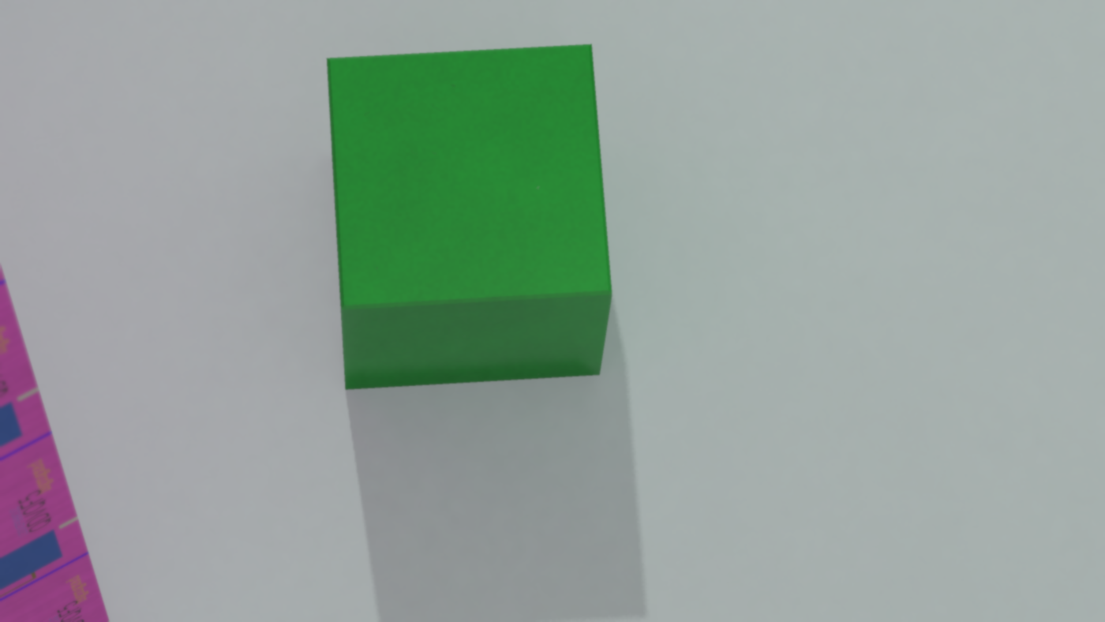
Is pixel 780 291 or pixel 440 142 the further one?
pixel 780 291

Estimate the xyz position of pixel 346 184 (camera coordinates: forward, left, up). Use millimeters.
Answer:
(583, 31, 19)

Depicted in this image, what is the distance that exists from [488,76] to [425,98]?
0.010 metres

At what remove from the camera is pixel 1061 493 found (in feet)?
2.015

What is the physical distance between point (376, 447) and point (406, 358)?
1.9cm

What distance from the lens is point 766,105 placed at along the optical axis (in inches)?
24.96

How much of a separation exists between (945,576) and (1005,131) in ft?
0.254

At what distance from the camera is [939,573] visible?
60.9 cm

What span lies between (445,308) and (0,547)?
3.83 inches

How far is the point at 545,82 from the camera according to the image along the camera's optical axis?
0.590 metres

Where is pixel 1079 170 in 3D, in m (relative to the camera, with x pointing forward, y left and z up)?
(0.632, -0.087, 0.023)

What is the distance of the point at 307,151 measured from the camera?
62.9 cm

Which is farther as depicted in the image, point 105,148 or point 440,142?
point 105,148

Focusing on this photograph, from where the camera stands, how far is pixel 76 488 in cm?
60.9

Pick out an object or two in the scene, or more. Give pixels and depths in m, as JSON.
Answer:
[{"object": "block", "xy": [469, 215], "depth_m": 0.582}]

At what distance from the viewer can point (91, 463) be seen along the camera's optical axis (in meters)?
0.610

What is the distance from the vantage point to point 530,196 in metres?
0.583

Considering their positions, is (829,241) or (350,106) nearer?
(350,106)
